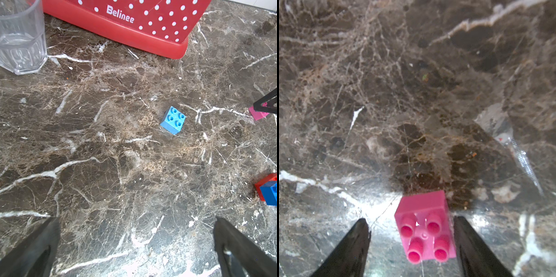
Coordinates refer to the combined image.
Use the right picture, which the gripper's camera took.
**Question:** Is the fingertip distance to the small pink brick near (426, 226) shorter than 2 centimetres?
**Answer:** Yep

